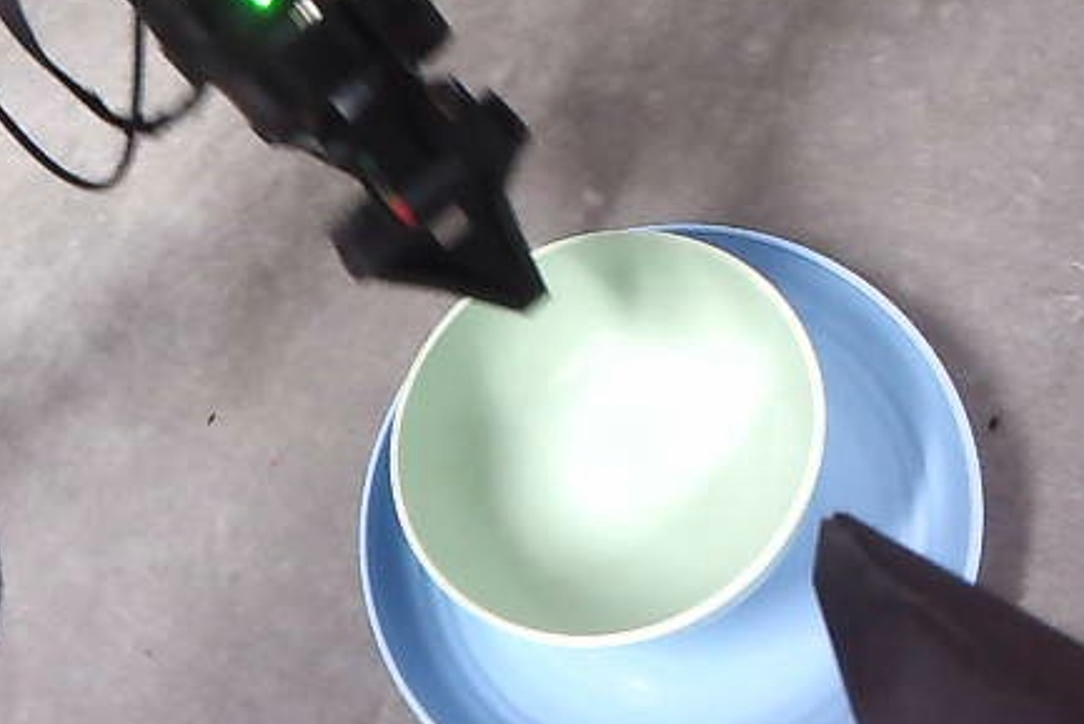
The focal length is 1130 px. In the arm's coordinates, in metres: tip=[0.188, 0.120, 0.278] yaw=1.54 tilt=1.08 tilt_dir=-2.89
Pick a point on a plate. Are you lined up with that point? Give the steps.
Plate: pixel (784, 682)
Spot straight below the gripper: below the image
Gap right in the image ≈ -0.004 m
Gap up in the image ≈ 0.055 m
Image right, in the arm's axes = (cos(yaw), sin(yaw)) = (cos(1.54), sin(1.54)) = (0.031, 1.000)
Image up, in the arm's axes = (-sin(yaw), cos(yaw)) = (-1.000, 0.031)
Move = gap right * image right + gap up * image up = -0.004 * (0.031, 1.000) + 0.055 * (-1.000, 0.031) = (-0.055, -0.002) m
New position = tip + move = (0.188, 0.120) + (-0.055, -0.002) = (0.133, 0.118) m
Distance to move = sqrt((-0.055)^2 + (-0.002)^2) = 0.055 m
Lined up (within 0.02 m)? 0.055 >= 0.02, so no
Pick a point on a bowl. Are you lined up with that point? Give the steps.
Bowl: pixel (614, 439)
Spot straight below the gripper: below the image
Gap right in the image ≈ -0.044 m
Gap up in the image ≈ 0.142 m
Image right, in the arm's axes = (cos(yaw), sin(yaw)) = (cos(1.54), sin(1.54)) = (0.031, 1.000)
Image up, in the arm's axes = (-sin(yaw), cos(yaw)) = (-1.000, 0.031)
Move = gap right * image right + gap up * image up = -0.044 * (0.031, 1.000) + 0.142 * (-1.000, 0.031) = (-0.143, -0.040) m
New position = tip + move = (0.188, 0.120) + (-0.143, -0.040) = (0.045, 0.080) m
Distance to move = sqrt((-0.143)^2 + (-0.040)^2) = 0.148 m
Lined up (within 0.02 m)? 0.148 >= 0.02, so no
